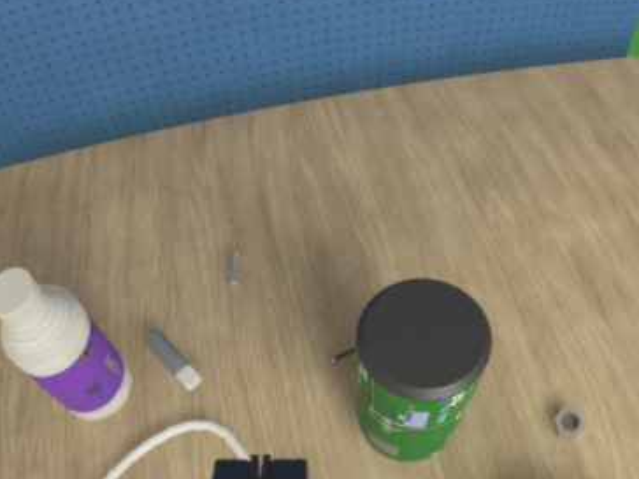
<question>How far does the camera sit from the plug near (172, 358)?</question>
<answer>387 mm</answer>
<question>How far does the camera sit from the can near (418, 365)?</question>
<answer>258 mm</answer>
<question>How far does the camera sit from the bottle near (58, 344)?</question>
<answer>305 mm</answer>
